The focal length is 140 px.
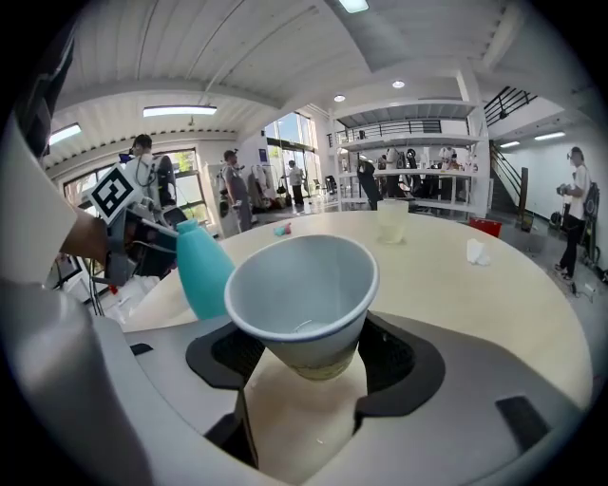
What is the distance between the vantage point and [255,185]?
4145 mm

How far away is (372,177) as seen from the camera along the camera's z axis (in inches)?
56.56

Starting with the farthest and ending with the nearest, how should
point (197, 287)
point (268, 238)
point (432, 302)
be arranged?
point (268, 238)
point (432, 302)
point (197, 287)

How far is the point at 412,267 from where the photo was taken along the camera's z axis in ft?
0.769

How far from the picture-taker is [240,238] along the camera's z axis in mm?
538

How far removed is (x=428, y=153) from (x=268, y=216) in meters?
7.351

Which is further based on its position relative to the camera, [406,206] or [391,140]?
[391,140]

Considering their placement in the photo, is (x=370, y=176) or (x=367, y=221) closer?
(x=367, y=221)

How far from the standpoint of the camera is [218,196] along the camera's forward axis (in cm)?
303.2

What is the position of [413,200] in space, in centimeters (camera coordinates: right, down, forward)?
(123.8, -50.1, 146.6)

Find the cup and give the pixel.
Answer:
(302, 294)

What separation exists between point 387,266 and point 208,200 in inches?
169.00

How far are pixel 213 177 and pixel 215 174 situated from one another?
10.7cm

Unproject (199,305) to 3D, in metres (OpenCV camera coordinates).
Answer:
(-0.131, 0.074, 0.135)

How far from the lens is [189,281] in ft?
0.424

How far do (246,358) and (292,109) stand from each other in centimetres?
373.3

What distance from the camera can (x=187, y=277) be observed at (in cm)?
12.9

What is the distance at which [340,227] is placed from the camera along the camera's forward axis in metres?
0.507
